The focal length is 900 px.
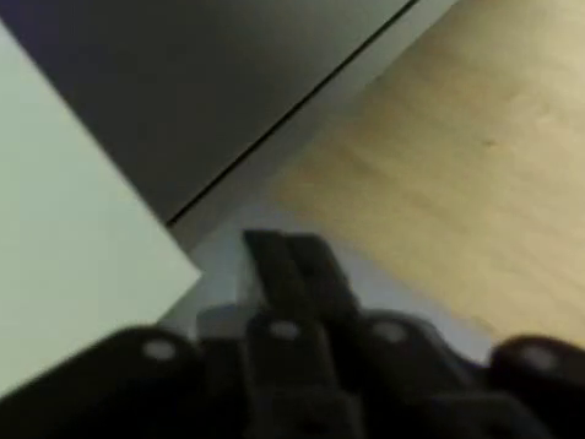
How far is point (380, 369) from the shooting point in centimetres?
12.3

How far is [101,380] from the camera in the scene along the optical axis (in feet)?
0.363

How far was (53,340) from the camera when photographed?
0.277 m

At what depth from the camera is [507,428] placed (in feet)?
0.345

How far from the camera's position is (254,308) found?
14.5 centimetres

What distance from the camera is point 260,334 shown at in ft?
0.421

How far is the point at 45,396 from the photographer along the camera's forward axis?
106 mm
